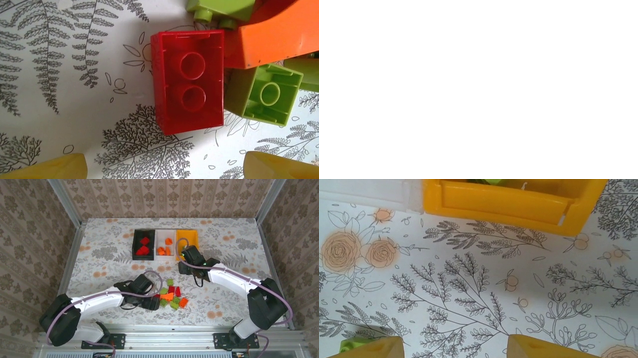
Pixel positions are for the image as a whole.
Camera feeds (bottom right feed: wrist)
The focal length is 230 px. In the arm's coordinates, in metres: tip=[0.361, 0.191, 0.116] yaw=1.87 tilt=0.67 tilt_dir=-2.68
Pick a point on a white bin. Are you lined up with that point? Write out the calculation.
White bin: pixel (351, 181)
Going straight down, the gripper lands at: (469, 328)
Gap right in the image ≈ -0.088 m
Gap up in the image ≈ 0.118 m
Image right, in the arm's axes = (cos(yaw), sin(yaw)) = (cos(1.87), sin(1.87)) = (-0.295, 0.956)
Image up, in the arm's axes = (-sin(yaw), cos(yaw)) = (-0.956, -0.295)
Move = gap right * image right + gap up * image up = -0.088 * (-0.295, 0.956) + 0.118 * (-0.956, -0.295) = (-0.087, -0.119) m
New position = tip + move = (0.361, 0.191) + (-0.087, -0.119) = (0.274, 0.072) m
Length of the move = sqrt((-0.087)^2 + (-0.119)^2) = 0.147 m
Lined up (within 0.02 m)? 0.147 >= 0.02, so no
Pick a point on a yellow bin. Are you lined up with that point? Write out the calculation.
Yellow bin: pixel (498, 198)
Going straight down, the gripper lands at: (469, 328)
Gap right in the image ≈ 0.026 m
Gap up in the image ≈ 0.092 m
Image right, in the arm's axes = (cos(yaw), sin(yaw)) = (cos(1.87), sin(1.87)) = (-0.295, 0.956)
Image up, in the arm's axes = (-sin(yaw), cos(yaw)) = (-0.956, -0.295)
Move = gap right * image right + gap up * image up = 0.026 * (-0.295, 0.956) + 0.092 * (-0.956, -0.295) = (-0.096, -0.002) m
New position = tip + move = (0.361, 0.191) + (-0.096, -0.002) = (0.265, 0.189) m
Length of the move = sqrt((-0.096)^2 + (-0.002)^2) = 0.096 m
Lined up (within 0.02 m)? 0.096 >= 0.02, so no
